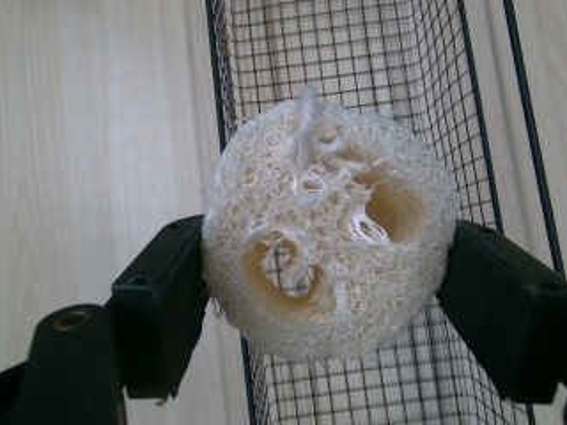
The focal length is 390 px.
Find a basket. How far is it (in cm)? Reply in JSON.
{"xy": [380, 52], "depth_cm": 30.1}
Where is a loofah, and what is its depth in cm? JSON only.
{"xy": [332, 199], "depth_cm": 8.3}
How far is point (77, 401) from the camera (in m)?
0.05
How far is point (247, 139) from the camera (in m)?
0.08
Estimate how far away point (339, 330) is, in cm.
8.3
